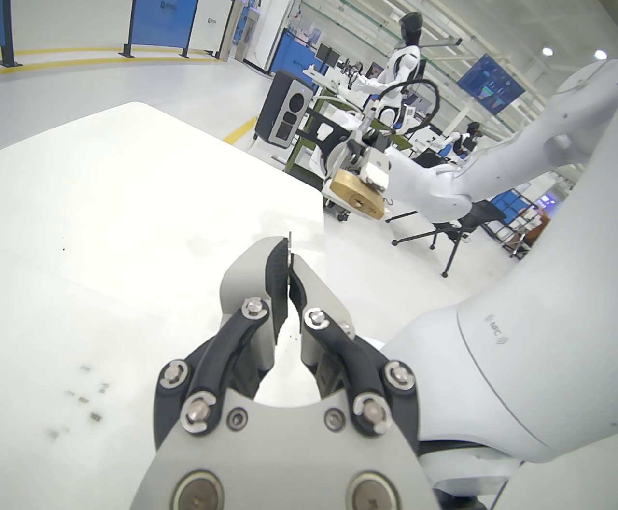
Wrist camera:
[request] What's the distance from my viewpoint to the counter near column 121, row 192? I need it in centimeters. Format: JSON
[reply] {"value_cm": 37.3}
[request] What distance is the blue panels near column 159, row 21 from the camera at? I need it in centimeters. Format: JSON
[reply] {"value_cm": 259.0}
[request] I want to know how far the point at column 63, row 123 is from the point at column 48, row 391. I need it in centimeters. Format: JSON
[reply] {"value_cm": 191.5}
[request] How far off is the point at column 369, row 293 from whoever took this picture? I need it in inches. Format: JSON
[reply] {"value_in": 63.0}
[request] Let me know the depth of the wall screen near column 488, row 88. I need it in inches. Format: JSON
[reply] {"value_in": 156.2}
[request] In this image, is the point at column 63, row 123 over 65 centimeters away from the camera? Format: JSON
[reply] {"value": true}
